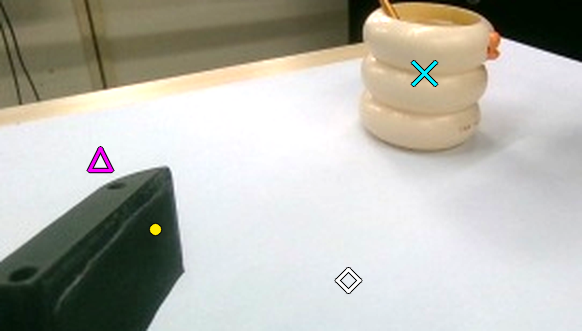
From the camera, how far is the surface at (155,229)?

86 mm.

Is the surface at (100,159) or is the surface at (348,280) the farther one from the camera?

The surface at (100,159).

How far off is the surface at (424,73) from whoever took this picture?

330 mm.

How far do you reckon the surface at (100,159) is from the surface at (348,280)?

210 mm.

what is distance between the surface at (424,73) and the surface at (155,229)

283 mm.

